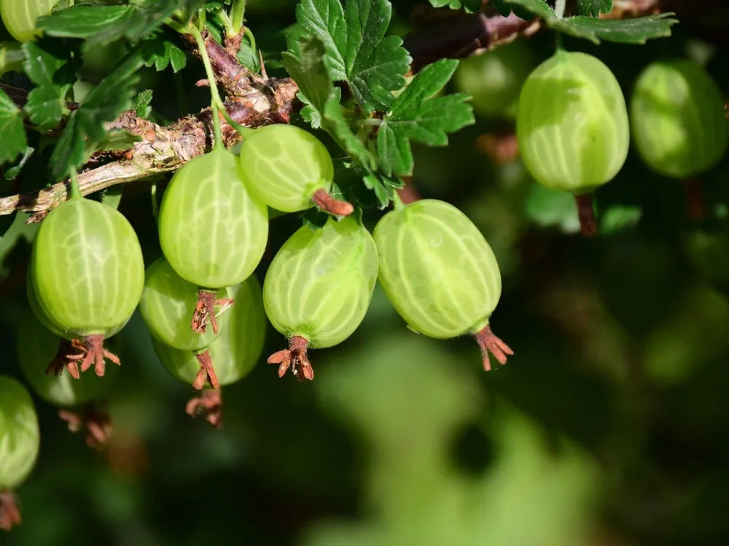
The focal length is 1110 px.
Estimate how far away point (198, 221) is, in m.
0.145
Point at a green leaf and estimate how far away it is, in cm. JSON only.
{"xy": [323, 98], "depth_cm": 14.8}
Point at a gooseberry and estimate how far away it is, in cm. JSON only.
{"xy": [573, 126], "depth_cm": 16.2}
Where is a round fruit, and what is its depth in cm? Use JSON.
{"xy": [87, 273], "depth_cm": 14.5}
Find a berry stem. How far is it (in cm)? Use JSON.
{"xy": [212, 84], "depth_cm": 15.0}
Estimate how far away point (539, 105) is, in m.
0.167
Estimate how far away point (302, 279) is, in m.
0.151
